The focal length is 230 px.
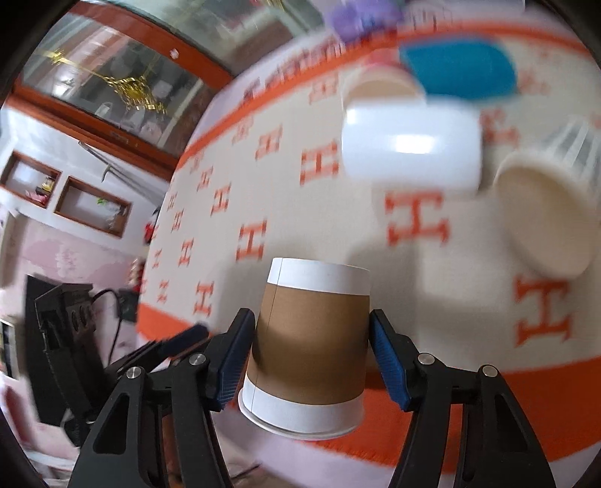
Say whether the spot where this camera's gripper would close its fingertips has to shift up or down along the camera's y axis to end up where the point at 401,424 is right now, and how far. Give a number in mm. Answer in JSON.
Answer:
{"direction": "down", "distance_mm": 79}

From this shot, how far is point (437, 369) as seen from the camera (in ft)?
0.221

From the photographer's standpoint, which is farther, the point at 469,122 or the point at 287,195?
the point at 287,195

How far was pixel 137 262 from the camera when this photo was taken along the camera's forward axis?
123.5 cm

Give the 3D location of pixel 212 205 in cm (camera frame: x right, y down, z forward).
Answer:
(-16.1, -8.7, 34.8)

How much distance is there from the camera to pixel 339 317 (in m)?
0.098

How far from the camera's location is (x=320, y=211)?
212 millimetres

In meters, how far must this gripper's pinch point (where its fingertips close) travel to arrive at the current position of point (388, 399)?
0.081

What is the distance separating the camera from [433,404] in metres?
0.052

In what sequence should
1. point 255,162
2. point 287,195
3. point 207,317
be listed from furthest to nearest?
point 255,162 → point 207,317 → point 287,195

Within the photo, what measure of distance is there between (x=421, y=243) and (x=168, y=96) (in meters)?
2.024

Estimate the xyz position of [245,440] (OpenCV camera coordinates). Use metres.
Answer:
(-0.072, 0.202, 0.187)

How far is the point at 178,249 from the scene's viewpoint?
1.270ft

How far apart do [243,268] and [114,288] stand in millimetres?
1707

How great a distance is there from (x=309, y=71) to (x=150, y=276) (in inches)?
22.70

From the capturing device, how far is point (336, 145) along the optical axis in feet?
0.742

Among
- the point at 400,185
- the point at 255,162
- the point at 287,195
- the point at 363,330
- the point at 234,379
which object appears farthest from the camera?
the point at 255,162

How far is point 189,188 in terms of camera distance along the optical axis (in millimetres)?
449

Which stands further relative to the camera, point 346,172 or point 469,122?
point 346,172

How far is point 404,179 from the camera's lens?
0.477 ft

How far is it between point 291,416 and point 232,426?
0.186m

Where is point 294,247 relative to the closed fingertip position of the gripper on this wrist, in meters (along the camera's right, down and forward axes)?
(-0.016, -0.047, 0.089)

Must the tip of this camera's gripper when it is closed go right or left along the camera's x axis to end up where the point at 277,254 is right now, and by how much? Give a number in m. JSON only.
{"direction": "left", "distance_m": 0.034}

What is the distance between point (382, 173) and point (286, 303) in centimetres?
11.3

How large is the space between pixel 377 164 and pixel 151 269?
569 millimetres

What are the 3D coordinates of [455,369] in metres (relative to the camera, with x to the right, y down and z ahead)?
(0.058, 0.045, 0.071)

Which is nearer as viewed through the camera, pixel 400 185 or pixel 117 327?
pixel 400 185
